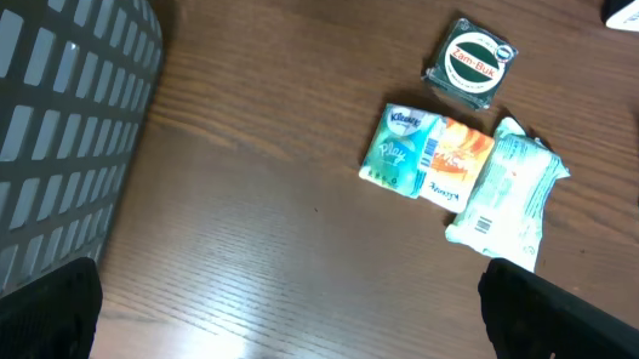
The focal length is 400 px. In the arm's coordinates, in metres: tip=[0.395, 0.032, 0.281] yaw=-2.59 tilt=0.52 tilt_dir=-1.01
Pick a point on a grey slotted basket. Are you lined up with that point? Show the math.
Grey slotted basket: pixel (12, 178)
Going straight down, the gripper lands at: (285, 196)
Gap right in the image ≈ -0.132 m
Gap up in the image ≈ 0.020 m
Image right, in the arm's axes = (cos(yaw), sin(yaw)) = (cos(-2.59), sin(-2.59)) = (-0.852, -0.524)
Image up, in the arm's axes = (-sin(yaw), cos(yaw)) = (0.524, -0.852)
Move = gap right · image right + gap up · image up = -0.132 · (-0.852, -0.524) + 0.020 · (0.524, -0.852) = (0.123, 0.052) m
Target = tip + move = (0.395, 0.032) + (0.123, 0.052) = (0.518, 0.084) m
Length of the move = √(0.123² + 0.052²) = 0.134 m
Lined up (within 0.02 m)? 0.134 ≥ 0.02, so no
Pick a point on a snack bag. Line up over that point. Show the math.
Snack bag: pixel (497, 226)
Going straight down, the gripper lands at: (285, 196)
Gap right in the image ≈ 0.189 m
Gap up in the image ≈ -0.021 m
Image right, in the arm's axes = (cos(yaw), sin(yaw)) = (cos(-2.59), sin(-2.59)) = (-0.852, -0.524)
Image up, in the arm's axes = (-sin(yaw), cos(yaw)) = (0.524, -0.852)
Move = gap right · image right + gap up · image up = 0.189 · (-0.852, -0.524) + (-0.021) · (0.524, -0.852) = (-0.172, -0.081) m
Target = tip + move = (0.395, 0.032) + (-0.172, -0.081) = (0.223, -0.049) m
Length of the move = √((-0.172)² + (-0.081)²) = 0.190 m
Already lined up (within 0.02 m)? 0.190 ≥ 0.02, so no
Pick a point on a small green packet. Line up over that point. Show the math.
Small green packet: pixel (475, 56)
Going straight down, the gripper lands at: (285, 196)
Gap right in the image ≈ 0.172 m
Gap up in the image ≈ 0.133 m
Image right, in the arm's axes = (cos(yaw), sin(yaw)) = (cos(-2.59), sin(-2.59)) = (-0.852, -0.524)
Image up, in the arm's axes = (-sin(yaw), cos(yaw)) = (0.524, -0.852)
Move = gap right · image right + gap up · image up = 0.172 · (-0.852, -0.524) + 0.133 · (0.524, -0.852) = (-0.077, -0.203) m
Target = tip + move = (0.395, 0.032) + (-0.077, -0.203) = (0.318, -0.171) m
Length of the move = √((-0.077)² + (-0.203)²) = 0.217 m
Already lined up (within 0.02 m)? 0.217 ≥ 0.02, so no
